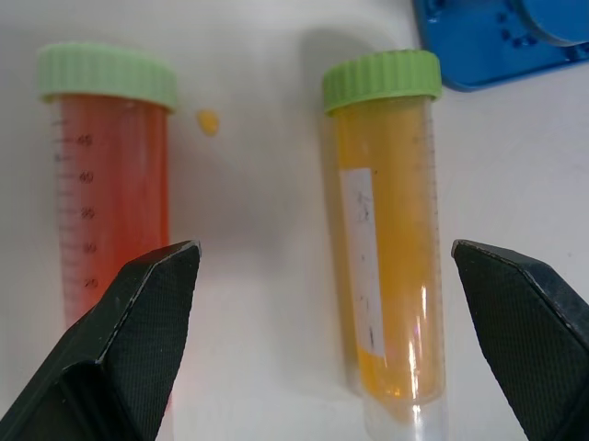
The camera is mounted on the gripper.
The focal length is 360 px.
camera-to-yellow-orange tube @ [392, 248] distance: 11.0 centimeters
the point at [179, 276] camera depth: 8.7 centimeters
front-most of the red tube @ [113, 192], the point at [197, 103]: The red tube @ [113, 192]
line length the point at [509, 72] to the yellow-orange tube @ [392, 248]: 8.0 centimeters
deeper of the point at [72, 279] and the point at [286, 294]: The point at [286, 294]
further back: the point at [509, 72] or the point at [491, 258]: The point at [509, 72]
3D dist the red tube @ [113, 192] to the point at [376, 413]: 11.4 centimeters
